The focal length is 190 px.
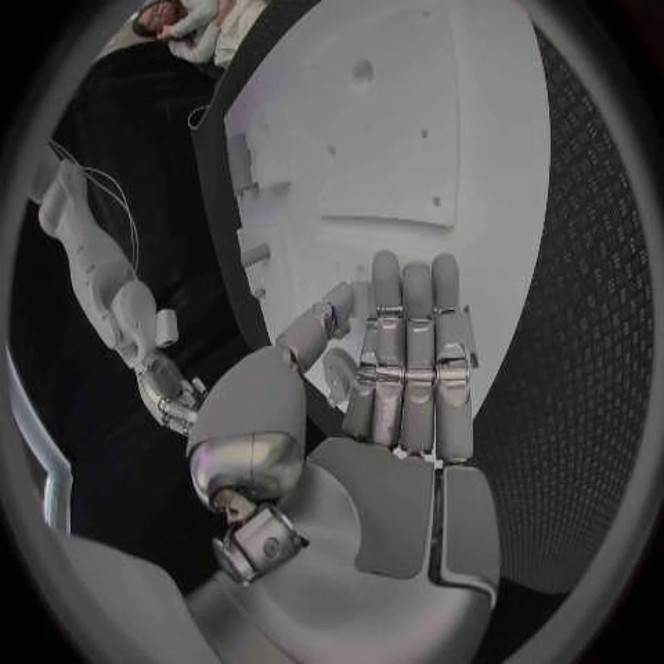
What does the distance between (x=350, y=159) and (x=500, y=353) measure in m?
0.145

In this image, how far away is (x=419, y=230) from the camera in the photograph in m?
0.106

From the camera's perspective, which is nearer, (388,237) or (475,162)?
(475,162)

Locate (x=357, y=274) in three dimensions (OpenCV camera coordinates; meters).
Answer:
(0.019, -0.039, 0.158)

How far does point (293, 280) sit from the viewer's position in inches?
9.26

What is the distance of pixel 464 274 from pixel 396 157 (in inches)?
2.74

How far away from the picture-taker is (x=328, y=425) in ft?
1.274

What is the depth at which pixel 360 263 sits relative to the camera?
0.151 m

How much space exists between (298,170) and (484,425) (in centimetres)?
24.8

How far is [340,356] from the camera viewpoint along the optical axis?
0.688 feet

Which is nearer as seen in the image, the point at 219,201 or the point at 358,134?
the point at 358,134

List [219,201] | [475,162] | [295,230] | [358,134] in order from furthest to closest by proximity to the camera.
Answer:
[219,201] > [295,230] > [358,134] > [475,162]

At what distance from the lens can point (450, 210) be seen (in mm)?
83

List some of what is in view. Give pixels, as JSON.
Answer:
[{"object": "board", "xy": [417, 126]}]

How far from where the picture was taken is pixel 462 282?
0.326 feet

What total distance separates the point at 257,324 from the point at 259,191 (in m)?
0.287

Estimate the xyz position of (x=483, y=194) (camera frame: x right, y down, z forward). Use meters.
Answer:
(0.078, -0.058, 0.070)

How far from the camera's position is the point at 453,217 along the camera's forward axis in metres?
0.084
